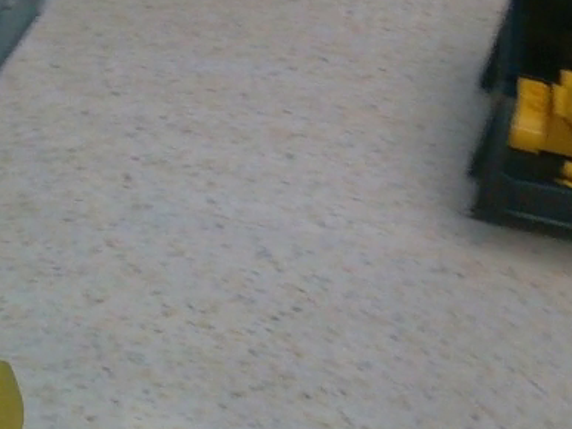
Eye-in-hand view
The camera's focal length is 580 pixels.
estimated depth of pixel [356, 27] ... 464 mm
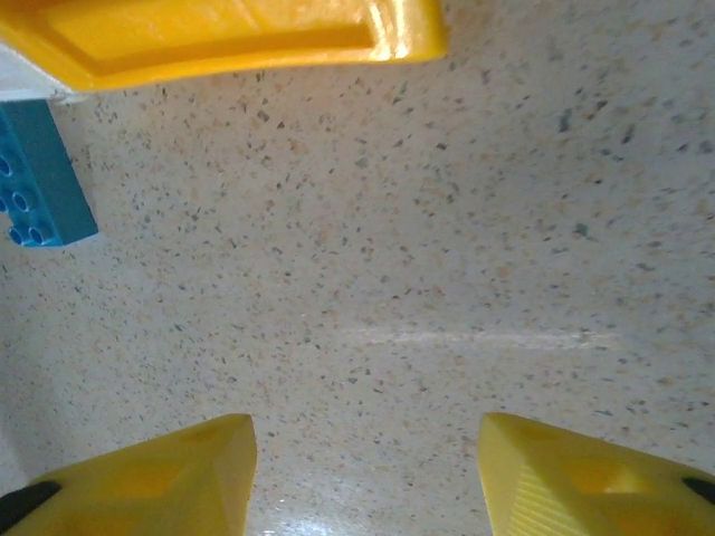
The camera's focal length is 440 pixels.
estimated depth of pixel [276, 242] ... 176 mm
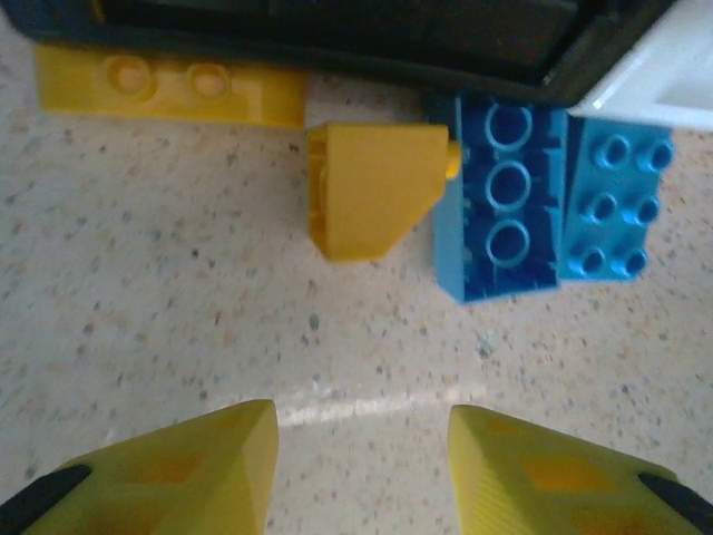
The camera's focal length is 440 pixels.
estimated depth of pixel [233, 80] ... 97 mm
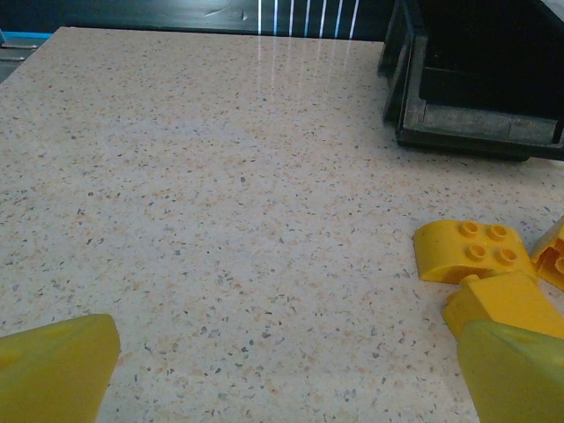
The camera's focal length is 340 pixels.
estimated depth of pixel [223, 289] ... 181 mm
